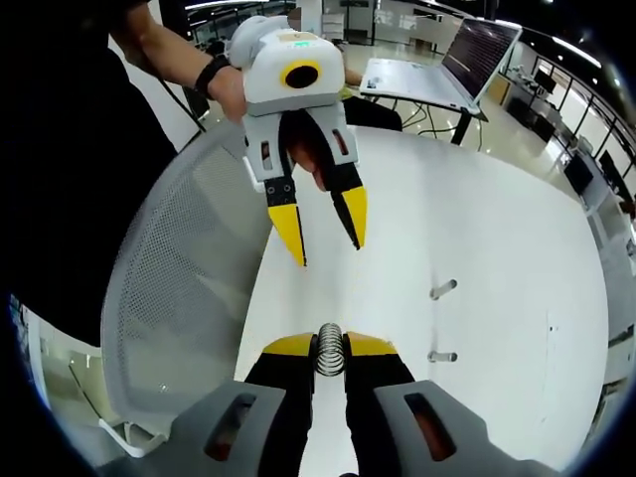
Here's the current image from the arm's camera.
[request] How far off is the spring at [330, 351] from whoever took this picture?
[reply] 10.7 centimeters or so.
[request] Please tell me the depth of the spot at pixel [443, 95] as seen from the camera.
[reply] Its depth is about 32.1 centimeters.
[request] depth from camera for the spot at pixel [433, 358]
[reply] The camera is 22.2 centimeters from the spot at pixel [433, 358].
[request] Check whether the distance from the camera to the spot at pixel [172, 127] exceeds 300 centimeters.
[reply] Nope.
